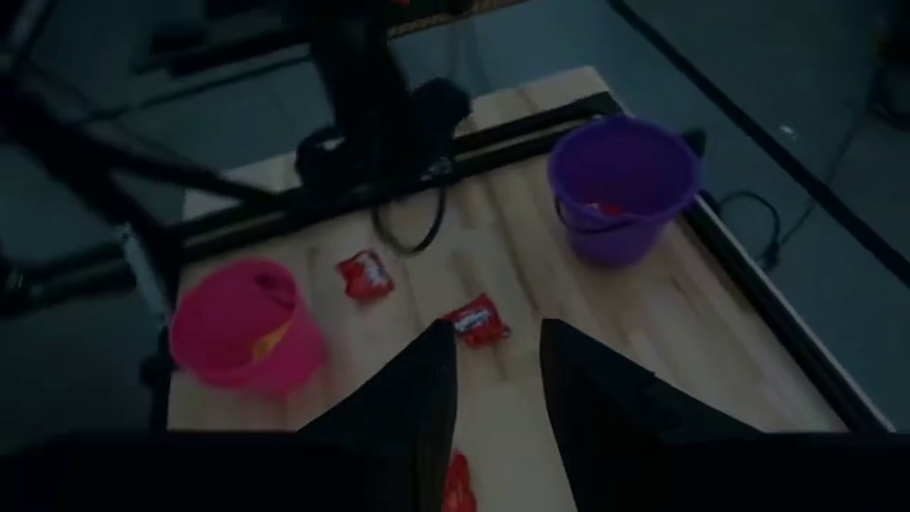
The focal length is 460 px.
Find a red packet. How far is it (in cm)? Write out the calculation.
Pixel: (371, 285)
Edge pixels: (346, 287), (383, 267)
Size in pixels = √((383 - 346)² + (287 - 267)²) = 42 px
True size ≈ 5.7 cm
Depth = focal length × true size / size in pixels = 460 × 5.7 / 42 = 62.4 cm
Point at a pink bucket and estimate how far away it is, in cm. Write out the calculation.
Pixel: (248, 342)
Edge pixels: (212, 274), (272, 395)
Size in pixels = √((272 - 212)² + (395 - 274)²) = 135 px
True size ≈ 16.0 cm
Depth = focal length × true size / size in pixels = 460 × 16.0 / 135 = 54.5 cm
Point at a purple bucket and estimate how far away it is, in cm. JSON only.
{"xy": [623, 165], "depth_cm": 60.9}
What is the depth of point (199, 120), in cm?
244.3
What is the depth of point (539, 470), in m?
0.480
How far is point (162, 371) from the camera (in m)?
0.613
